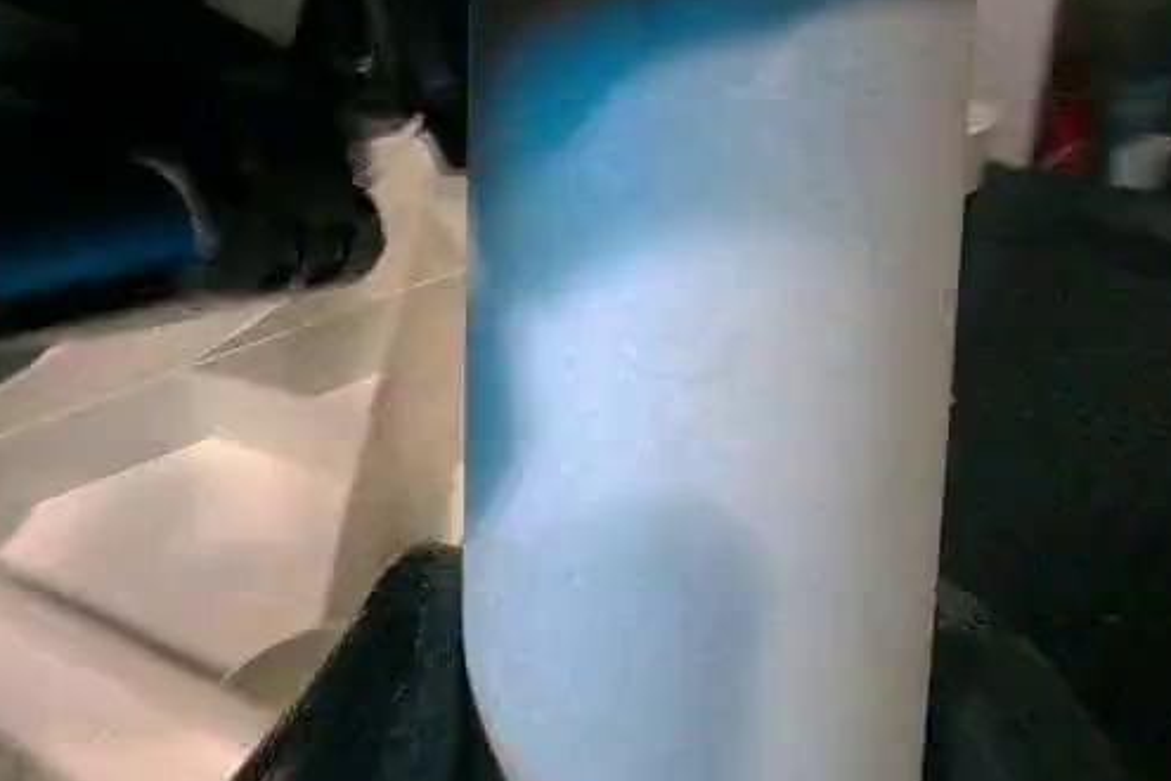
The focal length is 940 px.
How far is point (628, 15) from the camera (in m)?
0.069
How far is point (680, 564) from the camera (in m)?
0.072
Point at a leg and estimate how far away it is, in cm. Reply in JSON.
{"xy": [703, 540], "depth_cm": 7.2}
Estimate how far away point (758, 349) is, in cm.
7.1
